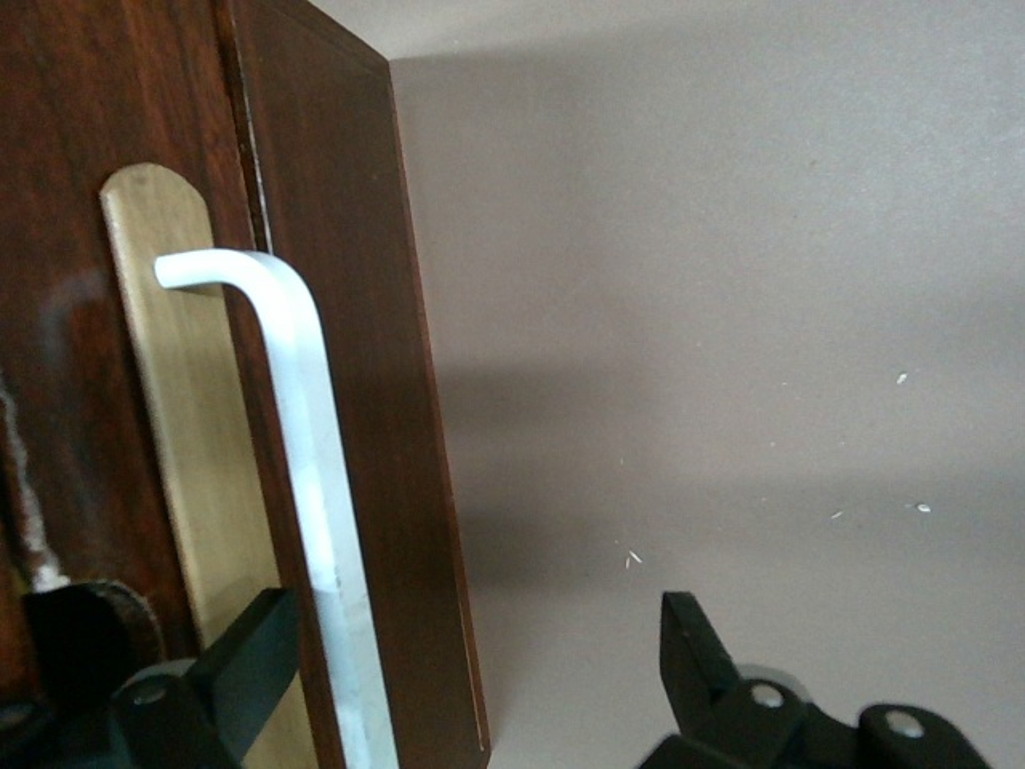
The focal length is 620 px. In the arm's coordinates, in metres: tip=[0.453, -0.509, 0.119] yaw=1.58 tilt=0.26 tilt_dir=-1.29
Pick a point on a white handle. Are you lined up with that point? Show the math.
White handle: at (314, 481)
Spot straight below the gripper: (566, 480)
Gap right in the image ~ -0.028 m
Gap up in the image ~ 0.046 m
Image right, in the arm's axes = (cos(yaw), sin(yaw)) = (cos(1.58), sin(1.58)) = (-0.009, 1.000)
Image up, in the arm's axes = (-sin(yaw), cos(yaw)) = (-1.000, -0.009)
Move = gap right * image right + gap up * image up = -0.028 * (-0.009, 1.000) + 0.046 * (-1.000, -0.009) = (-0.046, -0.028) m
Target = tip + move = (0.453, -0.509) + (-0.046, -0.028) = (0.407, -0.537) m
Length of the move = sqrt((-0.046)**2 + (-0.028)**2) = 0.054 m
Lined up (within 0.02 m)? 0.054 >= 0.02, so no
